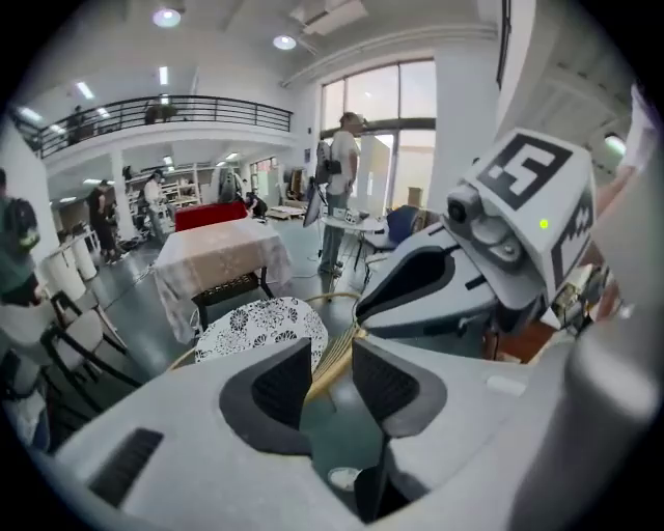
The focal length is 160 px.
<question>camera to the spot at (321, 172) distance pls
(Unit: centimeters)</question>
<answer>Depth: 124.9 cm.</answer>
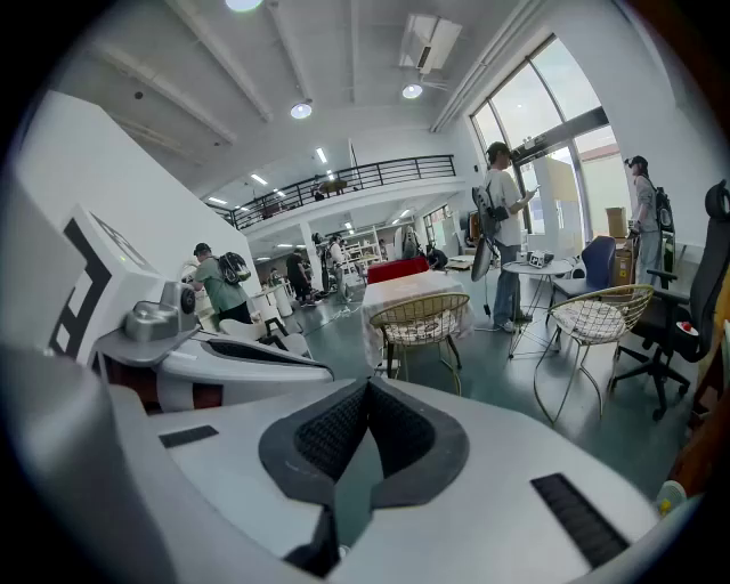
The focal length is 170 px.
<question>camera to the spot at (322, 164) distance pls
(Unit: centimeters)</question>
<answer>Depth: 450.1 cm.</answer>
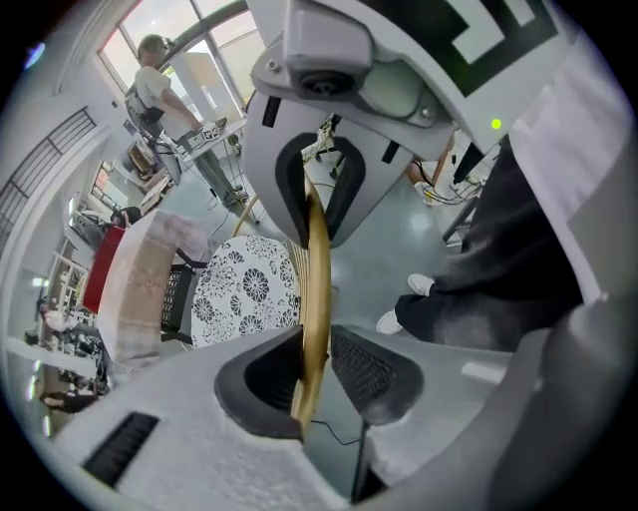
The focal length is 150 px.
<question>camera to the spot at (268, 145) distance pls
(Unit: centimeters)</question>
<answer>Depth: 6.9 cm.</answer>
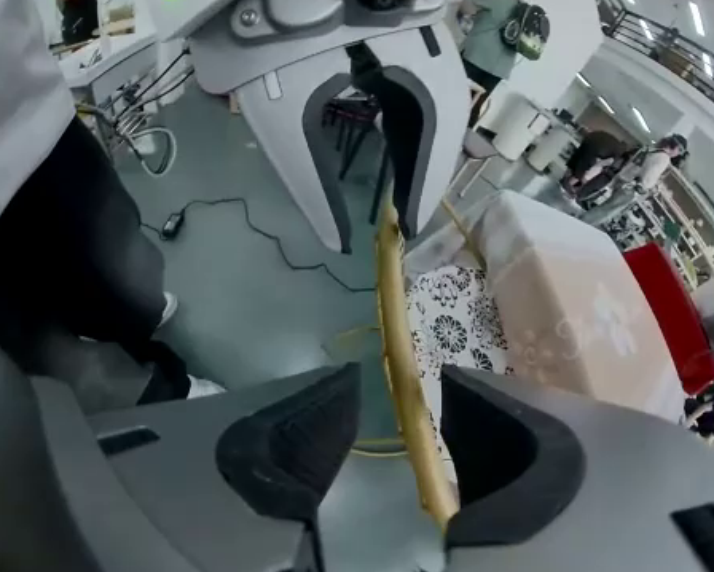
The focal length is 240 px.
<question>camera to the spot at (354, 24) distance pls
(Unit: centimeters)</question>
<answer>Depth: 6.0 cm.</answer>
